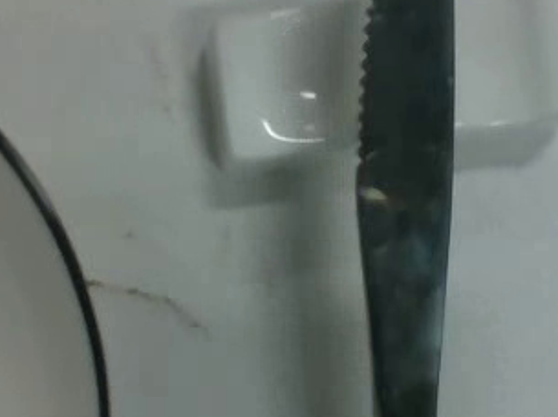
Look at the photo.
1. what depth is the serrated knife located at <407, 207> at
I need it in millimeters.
179 millimeters.
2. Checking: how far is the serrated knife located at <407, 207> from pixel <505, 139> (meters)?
0.063 meters.
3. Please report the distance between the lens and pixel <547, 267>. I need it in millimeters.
240 millimeters.
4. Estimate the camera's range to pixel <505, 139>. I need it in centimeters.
23.5 centimeters.
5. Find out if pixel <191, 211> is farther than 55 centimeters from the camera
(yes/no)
No.
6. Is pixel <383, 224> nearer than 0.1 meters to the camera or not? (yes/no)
No.
